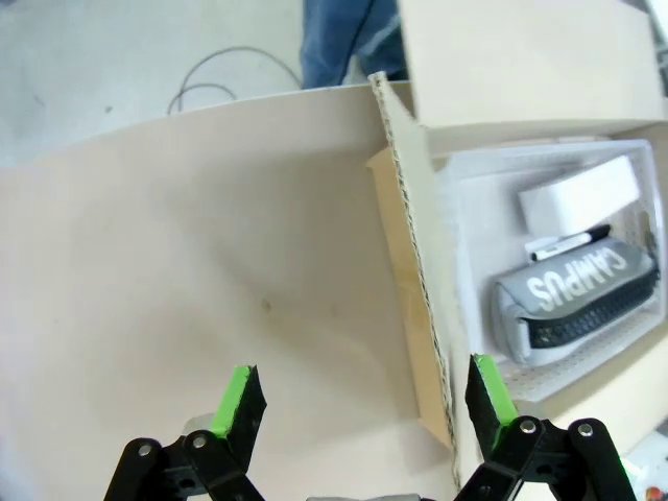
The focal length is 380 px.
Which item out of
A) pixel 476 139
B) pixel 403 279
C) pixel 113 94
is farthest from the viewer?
pixel 113 94

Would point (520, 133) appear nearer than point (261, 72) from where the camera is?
Yes

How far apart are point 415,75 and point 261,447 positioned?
31.9 centimetres

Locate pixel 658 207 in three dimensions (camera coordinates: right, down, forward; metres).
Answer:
(0.381, -0.058, 0.327)

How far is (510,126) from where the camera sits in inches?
9.90

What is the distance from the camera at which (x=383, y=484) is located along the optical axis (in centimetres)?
33.4

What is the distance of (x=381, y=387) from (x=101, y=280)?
26.2cm

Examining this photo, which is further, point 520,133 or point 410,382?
point 410,382

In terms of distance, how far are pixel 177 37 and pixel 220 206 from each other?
1.212 meters

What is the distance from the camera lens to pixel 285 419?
0.311 meters

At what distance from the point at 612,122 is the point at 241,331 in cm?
39.1

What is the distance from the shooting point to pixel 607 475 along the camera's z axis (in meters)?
0.060

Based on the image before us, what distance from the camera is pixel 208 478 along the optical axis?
0.080 metres

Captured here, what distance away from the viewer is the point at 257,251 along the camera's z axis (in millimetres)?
302

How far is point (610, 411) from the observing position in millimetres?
274

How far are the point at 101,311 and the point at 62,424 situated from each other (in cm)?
12.7

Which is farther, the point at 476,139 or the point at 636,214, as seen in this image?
the point at 636,214

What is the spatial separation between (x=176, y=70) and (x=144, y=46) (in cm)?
17.7

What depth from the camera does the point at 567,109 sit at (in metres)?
0.244

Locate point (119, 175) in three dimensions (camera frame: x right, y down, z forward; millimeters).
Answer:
(-178, -66, 275)

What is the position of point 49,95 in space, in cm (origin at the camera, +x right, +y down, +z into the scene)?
(-105.1, -59.3, 102.7)

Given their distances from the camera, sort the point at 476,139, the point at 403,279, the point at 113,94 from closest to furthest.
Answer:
the point at 476,139
the point at 403,279
the point at 113,94

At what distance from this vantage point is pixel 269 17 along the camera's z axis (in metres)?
1.193
